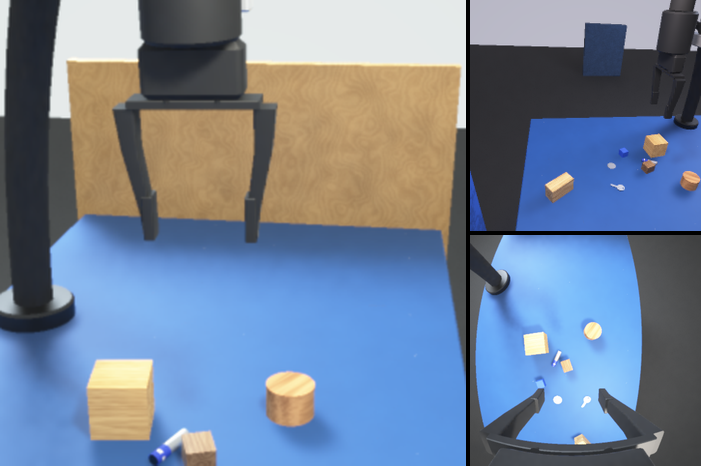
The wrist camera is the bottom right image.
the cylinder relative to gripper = Right: 5.2 centimetres; up: 9.6 centimetres; forward: 17.6 centimetres.
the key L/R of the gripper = Right.
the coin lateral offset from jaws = Left: 4.0 centimetres.
